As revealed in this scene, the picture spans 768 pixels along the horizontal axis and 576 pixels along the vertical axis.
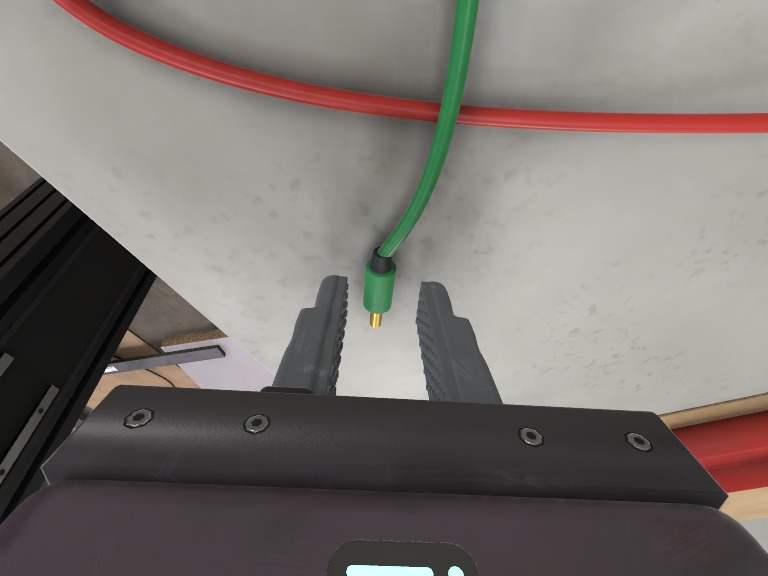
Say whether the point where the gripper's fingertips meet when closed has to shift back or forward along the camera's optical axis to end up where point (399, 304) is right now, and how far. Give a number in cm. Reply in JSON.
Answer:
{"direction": "forward", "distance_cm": 3.1}

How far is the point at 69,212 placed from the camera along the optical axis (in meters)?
0.457

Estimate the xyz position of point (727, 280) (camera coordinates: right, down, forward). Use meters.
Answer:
(0.179, -0.004, 0.196)

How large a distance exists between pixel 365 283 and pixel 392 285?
12 mm

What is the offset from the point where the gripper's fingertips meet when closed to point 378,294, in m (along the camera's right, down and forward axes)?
(-0.002, -0.002, 0.005)

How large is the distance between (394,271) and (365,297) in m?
0.021

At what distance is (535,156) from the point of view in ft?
0.464

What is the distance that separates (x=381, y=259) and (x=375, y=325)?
45 millimetres

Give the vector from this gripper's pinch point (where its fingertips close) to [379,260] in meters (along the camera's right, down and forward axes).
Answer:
(-0.001, -0.016, -0.005)

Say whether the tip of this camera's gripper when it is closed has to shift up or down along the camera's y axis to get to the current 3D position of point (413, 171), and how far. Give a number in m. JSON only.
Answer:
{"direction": "up", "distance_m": 0.049}

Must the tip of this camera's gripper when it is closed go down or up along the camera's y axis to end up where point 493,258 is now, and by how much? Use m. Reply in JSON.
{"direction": "up", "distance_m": 0.019}

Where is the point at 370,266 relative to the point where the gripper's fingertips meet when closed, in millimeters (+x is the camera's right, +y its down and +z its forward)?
(-5, -14, 0)

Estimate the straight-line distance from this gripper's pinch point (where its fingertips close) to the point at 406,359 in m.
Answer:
0.079

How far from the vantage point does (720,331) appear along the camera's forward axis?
8.95 inches

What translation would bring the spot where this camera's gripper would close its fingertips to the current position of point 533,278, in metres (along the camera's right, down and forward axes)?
(0.075, -0.009, 0.023)

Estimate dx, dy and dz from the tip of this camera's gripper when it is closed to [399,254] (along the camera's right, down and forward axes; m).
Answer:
(0.008, -0.020, 0.008)

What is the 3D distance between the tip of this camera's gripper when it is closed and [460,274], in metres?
0.043

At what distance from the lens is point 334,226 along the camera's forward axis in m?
0.159

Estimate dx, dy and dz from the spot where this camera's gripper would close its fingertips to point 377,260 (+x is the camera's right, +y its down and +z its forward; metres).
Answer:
(-0.002, -0.016, -0.004)

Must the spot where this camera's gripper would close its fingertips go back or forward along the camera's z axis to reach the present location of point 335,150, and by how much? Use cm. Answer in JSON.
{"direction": "back", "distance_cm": 2.8}
